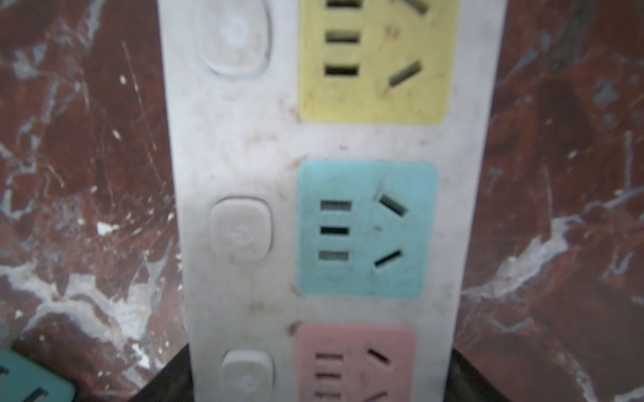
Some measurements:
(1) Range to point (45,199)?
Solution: About 9.2 cm.
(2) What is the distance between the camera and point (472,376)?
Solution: 6.4 cm or so.
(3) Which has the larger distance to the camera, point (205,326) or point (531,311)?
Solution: That would be point (531,311).
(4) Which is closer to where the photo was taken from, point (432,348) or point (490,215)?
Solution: Point (432,348) is closer to the camera.
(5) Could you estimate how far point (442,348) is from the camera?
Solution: I'd say 6.4 cm.
